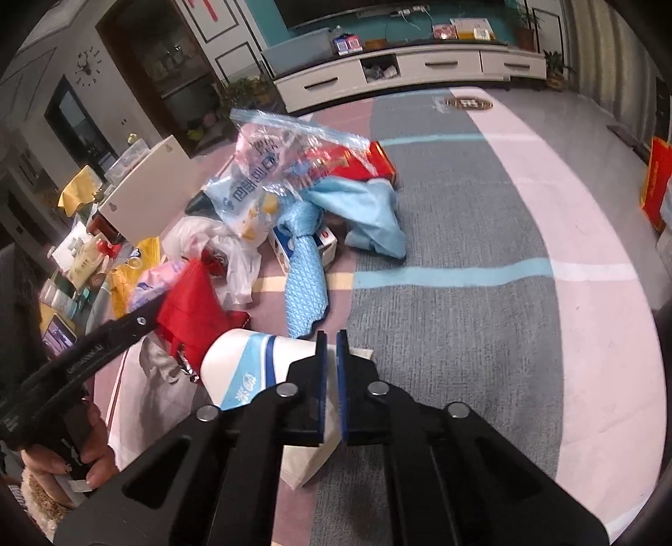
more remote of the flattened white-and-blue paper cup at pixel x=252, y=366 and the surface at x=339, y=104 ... the surface at x=339, y=104
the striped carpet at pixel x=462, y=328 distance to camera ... 14.6 centimetres
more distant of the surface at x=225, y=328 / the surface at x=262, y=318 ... the surface at x=262, y=318
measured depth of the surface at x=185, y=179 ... 39.2 centimetres
